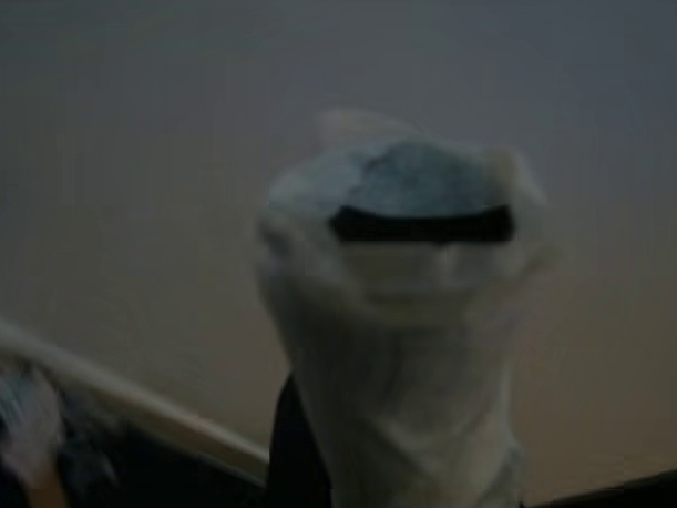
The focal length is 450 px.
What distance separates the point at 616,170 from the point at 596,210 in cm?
4.2

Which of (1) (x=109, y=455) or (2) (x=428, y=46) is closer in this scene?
(2) (x=428, y=46)

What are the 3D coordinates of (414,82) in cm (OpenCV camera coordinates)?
(6.1, -13.5, 35.6)

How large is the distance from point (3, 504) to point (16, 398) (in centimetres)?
11.8

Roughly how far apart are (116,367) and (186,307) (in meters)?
0.165

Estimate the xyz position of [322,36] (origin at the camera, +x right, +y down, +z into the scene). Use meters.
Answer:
(-0.011, -0.163, 0.338)

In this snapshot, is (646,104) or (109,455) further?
(109,455)

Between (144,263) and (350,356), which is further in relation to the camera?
(144,263)

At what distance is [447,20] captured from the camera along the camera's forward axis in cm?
32.9

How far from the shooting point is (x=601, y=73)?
34.7 centimetres

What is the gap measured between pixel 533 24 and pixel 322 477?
14.05 inches

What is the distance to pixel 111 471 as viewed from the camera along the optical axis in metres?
0.648

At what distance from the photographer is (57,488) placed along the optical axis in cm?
59.0

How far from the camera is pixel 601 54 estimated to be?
13.36 inches

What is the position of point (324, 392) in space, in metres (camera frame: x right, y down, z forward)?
(-0.003, 0.026, 0.085)

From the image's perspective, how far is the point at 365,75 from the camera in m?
0.355

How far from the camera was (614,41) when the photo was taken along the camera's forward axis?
0.333m

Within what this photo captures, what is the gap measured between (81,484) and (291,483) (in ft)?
2.278

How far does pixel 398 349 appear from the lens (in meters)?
0.098

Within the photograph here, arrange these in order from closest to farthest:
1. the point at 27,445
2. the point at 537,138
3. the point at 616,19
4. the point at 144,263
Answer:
the point at 616,19
the point at 537,138
the point at 144,263
the point at 27,445

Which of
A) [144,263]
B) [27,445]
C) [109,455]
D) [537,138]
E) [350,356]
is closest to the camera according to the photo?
[350,356]

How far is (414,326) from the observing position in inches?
3.92

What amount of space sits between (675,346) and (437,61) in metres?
0.463
